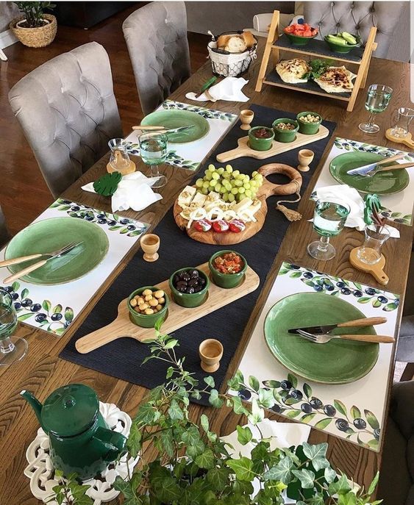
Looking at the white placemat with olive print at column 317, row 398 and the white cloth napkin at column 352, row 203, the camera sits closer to the white placemat with olive print.
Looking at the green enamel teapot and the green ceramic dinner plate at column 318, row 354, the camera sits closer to the green enamel teapot.
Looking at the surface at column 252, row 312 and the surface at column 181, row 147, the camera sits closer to the surface at column 252, row 312.
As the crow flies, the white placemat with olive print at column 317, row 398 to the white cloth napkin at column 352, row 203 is 0.7 m.
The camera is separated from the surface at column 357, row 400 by 1.6 m.
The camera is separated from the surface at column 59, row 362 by 1.6 m.
